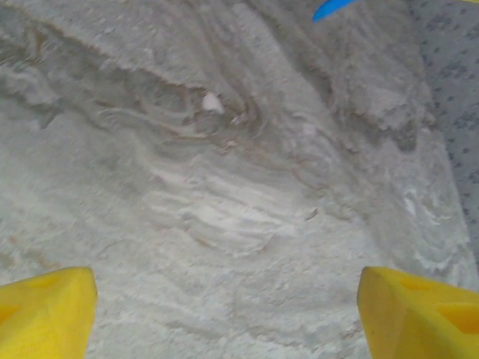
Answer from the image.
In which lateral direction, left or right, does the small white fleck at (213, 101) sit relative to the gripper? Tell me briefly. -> Going by the photo, left.
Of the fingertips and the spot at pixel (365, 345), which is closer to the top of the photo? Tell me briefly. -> The fingertips are closer to the top edge than the spot at pixel (365, 345).
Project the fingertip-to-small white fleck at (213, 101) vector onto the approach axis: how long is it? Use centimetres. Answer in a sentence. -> I'd say 21.6 cm.
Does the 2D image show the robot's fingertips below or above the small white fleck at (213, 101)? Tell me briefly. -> In the 2D image, the robot's fingertips are below the small white fleck at (213, 101).
